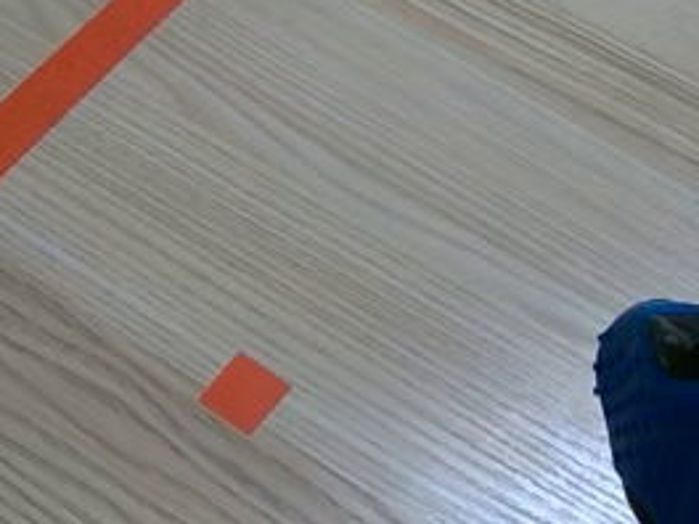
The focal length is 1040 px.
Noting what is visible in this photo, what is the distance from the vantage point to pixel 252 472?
0.291 metres

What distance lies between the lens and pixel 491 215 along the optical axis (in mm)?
344

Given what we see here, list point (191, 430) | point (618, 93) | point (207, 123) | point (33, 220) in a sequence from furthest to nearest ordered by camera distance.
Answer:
point (618, 93)
point (207, 123)
point (33, 220)
point (191, 430)

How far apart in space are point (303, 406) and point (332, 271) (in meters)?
0.047

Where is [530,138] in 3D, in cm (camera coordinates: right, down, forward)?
(6.3, -4.2, 36.2)

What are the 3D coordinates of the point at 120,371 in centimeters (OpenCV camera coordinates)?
(-6.7, 3.2, 30.2)

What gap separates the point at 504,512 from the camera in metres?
0.294

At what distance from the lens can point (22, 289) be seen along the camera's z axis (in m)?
0.312

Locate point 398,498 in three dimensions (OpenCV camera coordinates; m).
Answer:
(0.014, 0.067, 0.292)

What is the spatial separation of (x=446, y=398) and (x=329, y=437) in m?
0.038

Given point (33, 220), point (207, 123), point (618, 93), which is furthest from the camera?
point (618, 93)

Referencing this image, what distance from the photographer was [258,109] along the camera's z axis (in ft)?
1.165

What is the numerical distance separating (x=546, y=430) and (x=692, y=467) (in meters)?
0.207

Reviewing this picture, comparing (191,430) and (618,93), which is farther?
(618,93)

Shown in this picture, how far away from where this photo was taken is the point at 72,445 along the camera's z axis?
11.38 inches

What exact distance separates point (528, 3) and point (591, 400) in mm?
160

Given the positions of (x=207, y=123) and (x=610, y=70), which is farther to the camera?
(x=610, y=70)

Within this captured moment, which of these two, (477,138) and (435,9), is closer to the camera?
(477,138)

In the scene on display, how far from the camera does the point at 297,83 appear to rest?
1.191 ft

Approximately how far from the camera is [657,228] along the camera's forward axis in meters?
0.349

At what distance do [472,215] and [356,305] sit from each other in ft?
0.172

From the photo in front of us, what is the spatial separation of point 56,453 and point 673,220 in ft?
0.697

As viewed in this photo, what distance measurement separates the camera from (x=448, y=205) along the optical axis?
34.5 centimetres
